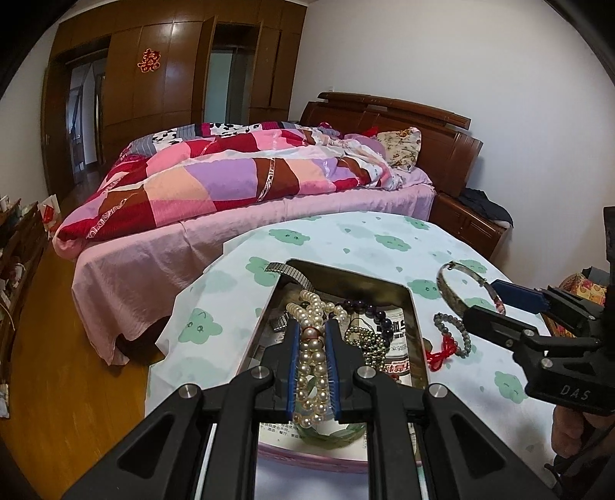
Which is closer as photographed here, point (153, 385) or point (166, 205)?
point (153, 385)

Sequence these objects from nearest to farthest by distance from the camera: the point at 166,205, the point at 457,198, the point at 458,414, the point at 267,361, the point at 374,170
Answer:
the point at 458,414 → the point at 267,361 → the point at 166,205 → the point at 374,170 → the point at 457,198

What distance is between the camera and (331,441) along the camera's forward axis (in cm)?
14.5

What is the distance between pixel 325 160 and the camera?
1.081 metres

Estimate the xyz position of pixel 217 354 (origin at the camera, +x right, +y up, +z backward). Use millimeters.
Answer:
(-86, -83, -198)

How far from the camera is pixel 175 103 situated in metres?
2.048

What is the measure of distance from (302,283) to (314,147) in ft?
3.800

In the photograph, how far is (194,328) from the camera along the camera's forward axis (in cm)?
21.5

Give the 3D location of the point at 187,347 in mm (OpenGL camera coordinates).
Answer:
(-119, -80, -199)

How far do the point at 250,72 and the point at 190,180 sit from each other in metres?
2.757

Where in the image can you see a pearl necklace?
[312,369]

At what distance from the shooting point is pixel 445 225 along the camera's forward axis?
1.387 metres

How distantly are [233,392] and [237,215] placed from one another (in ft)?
2.441

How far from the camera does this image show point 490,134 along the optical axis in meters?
1.149

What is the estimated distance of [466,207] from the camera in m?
1.280

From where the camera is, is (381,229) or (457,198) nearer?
(381,229)

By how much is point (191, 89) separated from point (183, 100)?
0.172 m

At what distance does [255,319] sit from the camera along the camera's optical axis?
240mm

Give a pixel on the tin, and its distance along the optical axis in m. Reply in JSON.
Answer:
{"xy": [417, 331], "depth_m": 0.209}
